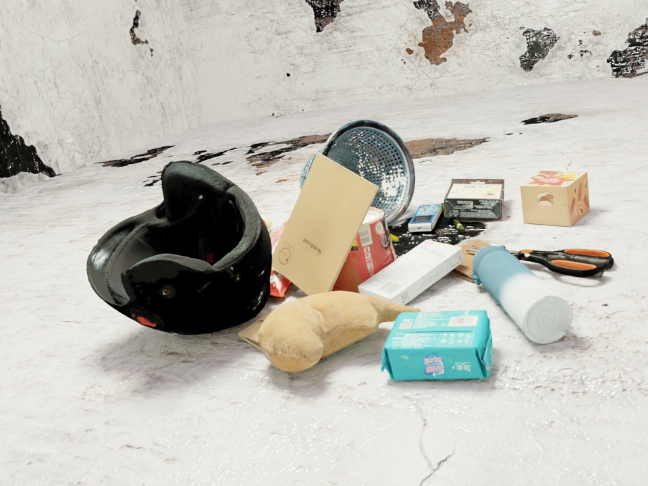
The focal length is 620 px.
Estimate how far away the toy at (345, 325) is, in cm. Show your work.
Edge pixels: (258, 340), (418, 310)
Real size across the view: about 22.0 cm
Size in the image = sqrt((418 - 258)^2 + (340 - 310)^2) = 163 px
Depth = focal length * real size / size in the image = 620 * 22.0 / 163 = 83.7 cm
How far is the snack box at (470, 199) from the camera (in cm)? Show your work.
Edge pixels: (444, 199), (503, 199)
Real size across the view: about 12.0 cm
Size in the image = 503 - 444 = 59 px
Depth = focal length * real size / size in the image = 620 * 12.0 / 59 = 126.1 cm
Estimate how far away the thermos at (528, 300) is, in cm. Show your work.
Edge pixels: (477, 250), (563, 337)
Real size across the view: about 16.6 cm
Size in the image = sqrt((563 - 477)^2 + (337 - 250)^2) = 122 px
Depth = focal length * real size / size in the image = 620 * 16.6 / 122 = 84.4 cm
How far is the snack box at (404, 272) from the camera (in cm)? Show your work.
Edge pixels: (358, 291), (461, 249)
Real size across the view: about 17.5 cm
Size in the image = sqrt((461 - 358)^2 + (291 - 249)^2) = 111 px
Depth = focal length * real size / size in the image = 620 * 17.5 / 111 = 97.7 cm
